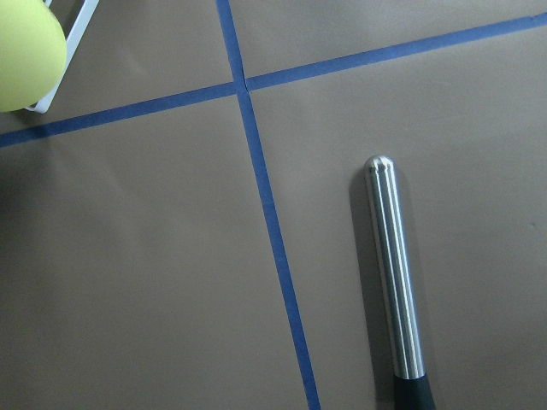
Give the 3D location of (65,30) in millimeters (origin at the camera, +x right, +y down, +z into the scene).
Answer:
(-160, -136, 303)

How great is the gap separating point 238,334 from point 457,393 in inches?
7.55

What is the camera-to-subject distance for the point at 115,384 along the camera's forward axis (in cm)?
32.7

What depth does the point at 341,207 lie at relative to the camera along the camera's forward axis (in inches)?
12.58

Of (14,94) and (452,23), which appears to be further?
(452,23)

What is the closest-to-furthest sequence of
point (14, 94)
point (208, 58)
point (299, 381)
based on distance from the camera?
point (14, 94) → point (208, 58) → point (299, 381)

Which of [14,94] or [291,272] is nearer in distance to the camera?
[14,94]

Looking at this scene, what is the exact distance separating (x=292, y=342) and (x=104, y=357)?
0.15 meters

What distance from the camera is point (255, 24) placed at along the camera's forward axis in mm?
307

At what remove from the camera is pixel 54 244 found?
12.46 inches

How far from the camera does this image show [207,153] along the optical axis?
314 millimetres

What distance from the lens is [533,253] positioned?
326 mm

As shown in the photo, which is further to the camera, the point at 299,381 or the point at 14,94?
the point at 299,381

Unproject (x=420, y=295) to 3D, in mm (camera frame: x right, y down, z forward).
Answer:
(121, 73, 327)

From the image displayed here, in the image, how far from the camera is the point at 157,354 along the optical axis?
326 millimetres

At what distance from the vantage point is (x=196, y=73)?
0.31m

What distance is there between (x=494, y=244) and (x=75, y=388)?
1.192 feet

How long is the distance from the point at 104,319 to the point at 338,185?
0.715 ft

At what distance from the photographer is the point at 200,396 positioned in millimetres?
329

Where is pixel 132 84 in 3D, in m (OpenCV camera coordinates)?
(-0.110, -0.095, 0.308)

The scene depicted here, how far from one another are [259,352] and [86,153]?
21.1 cm

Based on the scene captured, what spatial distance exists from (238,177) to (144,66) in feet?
0.37

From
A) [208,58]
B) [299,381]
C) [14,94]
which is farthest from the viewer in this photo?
[299,381]
